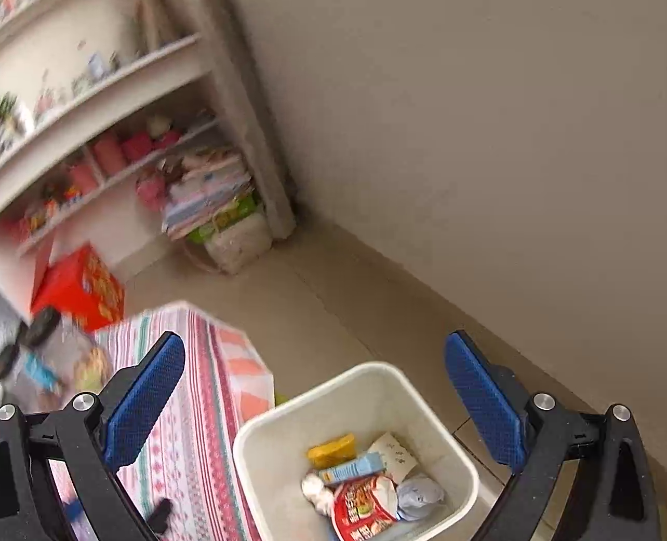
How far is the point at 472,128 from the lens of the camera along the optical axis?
35.8 cm

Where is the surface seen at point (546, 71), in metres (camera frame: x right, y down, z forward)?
(0.221, -0.194, 0.223)

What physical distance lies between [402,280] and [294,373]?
335 mm

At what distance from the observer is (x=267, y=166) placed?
3.010 feet

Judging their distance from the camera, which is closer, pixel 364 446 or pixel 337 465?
pixel 337 465

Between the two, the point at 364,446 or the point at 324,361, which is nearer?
the point at 364,446

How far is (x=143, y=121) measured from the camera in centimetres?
93.2

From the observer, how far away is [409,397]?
1.103ft

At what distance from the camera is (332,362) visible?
2.308 feet

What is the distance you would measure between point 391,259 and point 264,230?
465 millimetres

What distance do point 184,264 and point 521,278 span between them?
1.146 metres

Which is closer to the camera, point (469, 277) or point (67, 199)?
point (469, 277)

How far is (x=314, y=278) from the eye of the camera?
36.33 inches

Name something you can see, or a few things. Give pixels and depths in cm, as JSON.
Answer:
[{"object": "bin", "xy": [419, 406], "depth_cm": 31.7}]

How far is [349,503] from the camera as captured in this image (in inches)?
15.39

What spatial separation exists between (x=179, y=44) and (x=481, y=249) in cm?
83.9

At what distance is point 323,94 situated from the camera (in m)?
0.603

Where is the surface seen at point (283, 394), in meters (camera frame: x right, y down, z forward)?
(-0.108, 0.279, 0.668)
